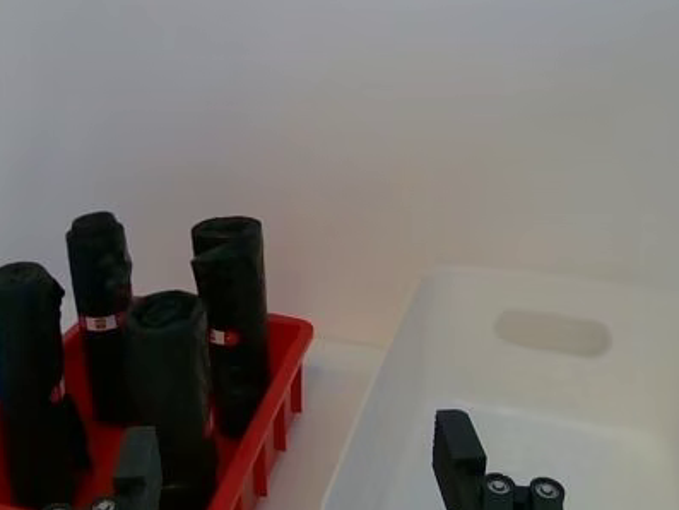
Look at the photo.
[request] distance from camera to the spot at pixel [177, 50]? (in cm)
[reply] Maybe 55.1 centimetres.
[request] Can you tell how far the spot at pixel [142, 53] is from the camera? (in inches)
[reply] 22.0 inches, roughly.
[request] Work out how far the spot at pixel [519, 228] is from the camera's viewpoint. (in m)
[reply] 0.546 metres.
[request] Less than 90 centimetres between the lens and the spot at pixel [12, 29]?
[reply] yes
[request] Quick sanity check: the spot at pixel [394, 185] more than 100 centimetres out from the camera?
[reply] no
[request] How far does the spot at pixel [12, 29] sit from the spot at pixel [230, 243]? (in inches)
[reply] It comes to 13.1 inches.
